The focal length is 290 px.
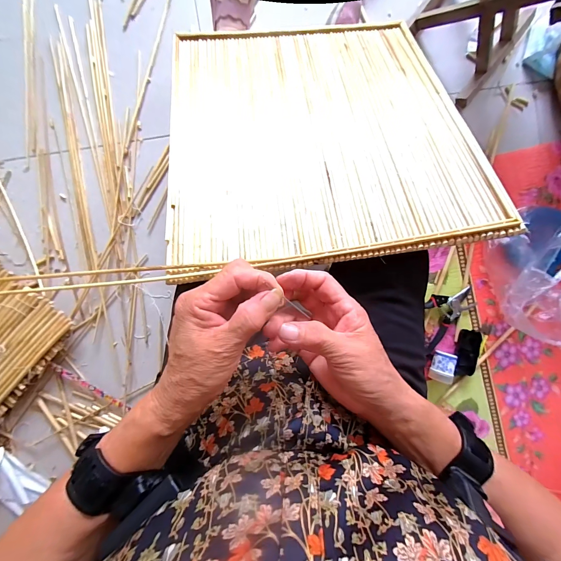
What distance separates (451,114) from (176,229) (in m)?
0.45

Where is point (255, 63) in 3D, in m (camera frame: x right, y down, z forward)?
(-0.045, -0.389, 0.512)

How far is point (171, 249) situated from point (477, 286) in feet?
2.39

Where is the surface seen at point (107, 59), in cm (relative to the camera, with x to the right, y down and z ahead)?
(-40.1, -51.3, 66.3)

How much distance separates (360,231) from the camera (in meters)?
0.37

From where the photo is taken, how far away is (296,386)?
0.29m

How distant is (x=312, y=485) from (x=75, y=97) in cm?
87.9

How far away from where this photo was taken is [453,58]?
0.68 metres

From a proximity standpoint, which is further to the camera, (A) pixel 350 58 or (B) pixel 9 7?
(B) pixel 9 7

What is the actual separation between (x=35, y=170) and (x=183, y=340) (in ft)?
2.39

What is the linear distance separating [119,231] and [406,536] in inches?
28.47

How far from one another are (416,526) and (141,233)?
0.70 m

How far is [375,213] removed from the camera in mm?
378

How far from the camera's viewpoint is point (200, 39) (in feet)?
1.74

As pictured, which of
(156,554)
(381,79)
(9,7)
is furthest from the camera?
(9,7)

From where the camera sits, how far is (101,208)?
66.6 cm

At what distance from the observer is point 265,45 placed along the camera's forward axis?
20.68 inches

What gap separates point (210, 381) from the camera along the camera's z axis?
0.709 ft

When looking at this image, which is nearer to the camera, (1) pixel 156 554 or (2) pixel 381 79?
(1) pixel 156 554

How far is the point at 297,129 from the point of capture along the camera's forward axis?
0.46 m

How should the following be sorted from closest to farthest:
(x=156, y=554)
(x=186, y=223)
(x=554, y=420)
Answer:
1. (x=156, y=554)
2. (x=186, y=223)
3. (x=554, y=420)

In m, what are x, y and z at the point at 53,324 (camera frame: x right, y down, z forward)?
(-0.498, 0.097, 0.627)

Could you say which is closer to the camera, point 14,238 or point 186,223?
point 186,223
